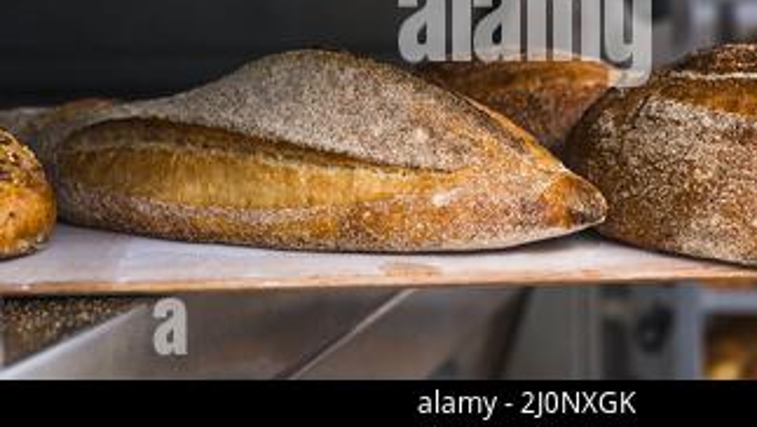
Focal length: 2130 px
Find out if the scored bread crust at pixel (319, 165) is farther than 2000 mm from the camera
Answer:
no
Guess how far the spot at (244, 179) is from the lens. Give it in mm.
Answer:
1142 mm
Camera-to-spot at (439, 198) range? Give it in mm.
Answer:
1113 mm
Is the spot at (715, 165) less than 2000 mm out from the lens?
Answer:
yes
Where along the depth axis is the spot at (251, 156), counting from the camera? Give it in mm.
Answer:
1150 mm
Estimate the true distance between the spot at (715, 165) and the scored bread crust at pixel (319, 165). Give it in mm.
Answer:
211 mm
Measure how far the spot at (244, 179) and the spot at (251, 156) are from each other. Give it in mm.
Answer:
15 mm
